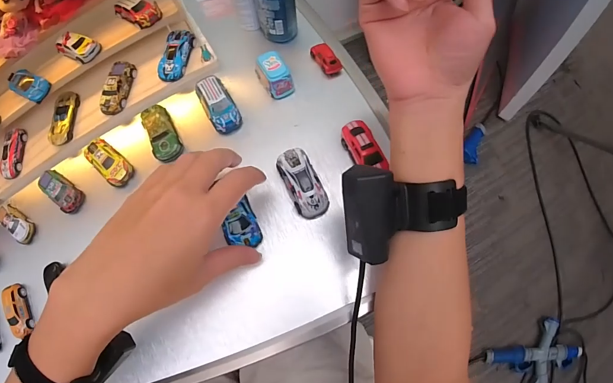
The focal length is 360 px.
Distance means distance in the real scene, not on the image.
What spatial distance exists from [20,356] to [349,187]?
259mm

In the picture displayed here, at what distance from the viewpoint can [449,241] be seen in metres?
0.265

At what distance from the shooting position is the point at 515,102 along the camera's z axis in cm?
103.3

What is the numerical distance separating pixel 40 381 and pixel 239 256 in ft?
0.598

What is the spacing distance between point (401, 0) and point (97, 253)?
0.857 feet

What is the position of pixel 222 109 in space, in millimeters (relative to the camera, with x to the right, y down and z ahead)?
(-80, -82, 346)

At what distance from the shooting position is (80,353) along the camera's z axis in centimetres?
17.9

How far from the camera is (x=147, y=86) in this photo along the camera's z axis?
368mm

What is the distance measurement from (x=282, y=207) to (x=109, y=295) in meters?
0.188

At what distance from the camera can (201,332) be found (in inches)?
12.41

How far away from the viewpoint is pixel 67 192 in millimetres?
327

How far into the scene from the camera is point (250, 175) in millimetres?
282

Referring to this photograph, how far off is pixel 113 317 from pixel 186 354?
140mm

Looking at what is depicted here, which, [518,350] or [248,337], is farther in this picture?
[518,350]

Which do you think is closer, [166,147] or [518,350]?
[166,147]

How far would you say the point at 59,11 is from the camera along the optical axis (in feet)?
0.962

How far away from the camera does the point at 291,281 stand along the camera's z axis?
0.327 m

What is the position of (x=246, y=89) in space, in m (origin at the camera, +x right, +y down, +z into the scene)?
(-0.061, -0.112, 0.382)

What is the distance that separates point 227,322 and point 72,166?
25.2 cm

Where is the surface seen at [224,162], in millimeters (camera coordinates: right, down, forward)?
(-66, -24, 289)
